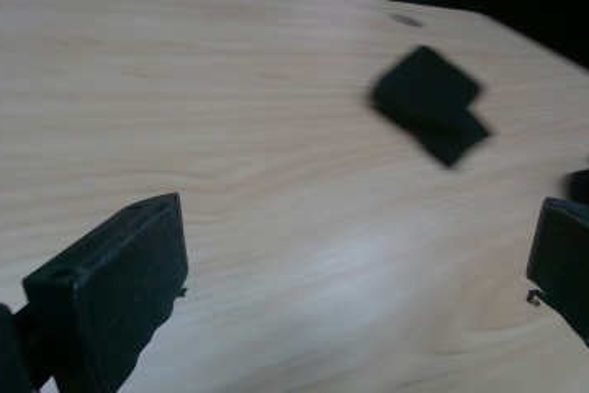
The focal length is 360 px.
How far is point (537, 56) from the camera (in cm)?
54.0
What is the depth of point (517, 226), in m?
0.215
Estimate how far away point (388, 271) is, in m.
0.167
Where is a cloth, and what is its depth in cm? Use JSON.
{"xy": [431, 102], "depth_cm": 27.5}
